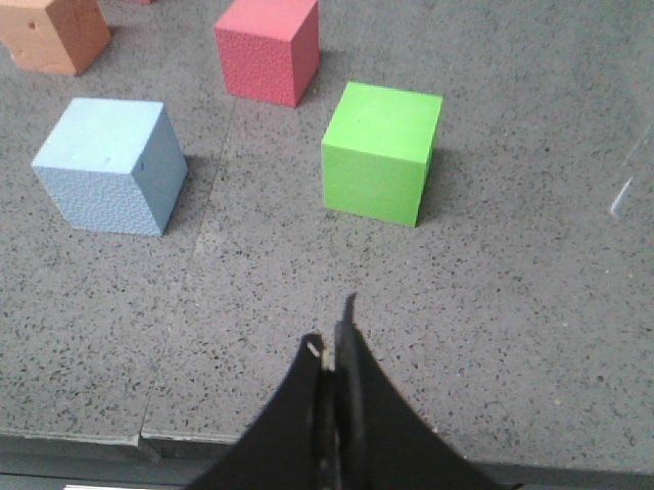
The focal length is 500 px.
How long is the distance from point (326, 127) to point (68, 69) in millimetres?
226

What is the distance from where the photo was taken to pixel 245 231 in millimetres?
327

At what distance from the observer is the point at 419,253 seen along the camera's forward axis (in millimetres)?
313

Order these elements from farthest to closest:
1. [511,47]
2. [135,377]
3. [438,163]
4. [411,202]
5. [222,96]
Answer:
[511,47] > [222,96] > [438,163] > [411,202] > [135,377]

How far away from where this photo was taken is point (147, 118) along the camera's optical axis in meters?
0.31

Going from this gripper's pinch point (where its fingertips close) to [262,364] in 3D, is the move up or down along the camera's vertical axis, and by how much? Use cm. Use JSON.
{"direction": "down", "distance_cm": 3.9}

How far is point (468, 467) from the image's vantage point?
65 millimetres

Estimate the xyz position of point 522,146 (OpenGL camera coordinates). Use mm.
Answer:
(146, 64, -370)

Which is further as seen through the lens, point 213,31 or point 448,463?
point 213,31

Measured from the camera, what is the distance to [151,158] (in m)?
0.30

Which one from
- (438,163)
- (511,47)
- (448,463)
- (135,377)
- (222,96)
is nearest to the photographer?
(448,463)

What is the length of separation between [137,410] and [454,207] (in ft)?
0.74

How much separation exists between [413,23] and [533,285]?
0.951 ft

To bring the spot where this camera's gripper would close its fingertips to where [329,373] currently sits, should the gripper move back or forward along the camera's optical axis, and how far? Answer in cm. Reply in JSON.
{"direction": "back", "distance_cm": 1.9}

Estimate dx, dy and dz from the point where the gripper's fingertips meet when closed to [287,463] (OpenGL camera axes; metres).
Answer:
(-0.008, 0.002, 0.050)

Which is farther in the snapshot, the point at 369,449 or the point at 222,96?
the point at 222,96

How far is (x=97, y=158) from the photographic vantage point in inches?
11.29

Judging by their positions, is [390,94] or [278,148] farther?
[278,148]

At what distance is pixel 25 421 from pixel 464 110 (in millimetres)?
352

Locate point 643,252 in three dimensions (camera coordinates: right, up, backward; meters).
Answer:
(0.196, -0.012, -0.311)

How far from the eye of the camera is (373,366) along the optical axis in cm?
9.6

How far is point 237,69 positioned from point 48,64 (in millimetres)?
168

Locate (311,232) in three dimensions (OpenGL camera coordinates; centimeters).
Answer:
(-0.8, 0.1, -32.5)

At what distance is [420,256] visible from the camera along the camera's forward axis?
31.2 cm

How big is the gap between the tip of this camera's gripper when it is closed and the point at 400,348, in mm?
166

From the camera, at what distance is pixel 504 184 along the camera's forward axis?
347 mm

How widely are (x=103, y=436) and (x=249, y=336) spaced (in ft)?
0.28
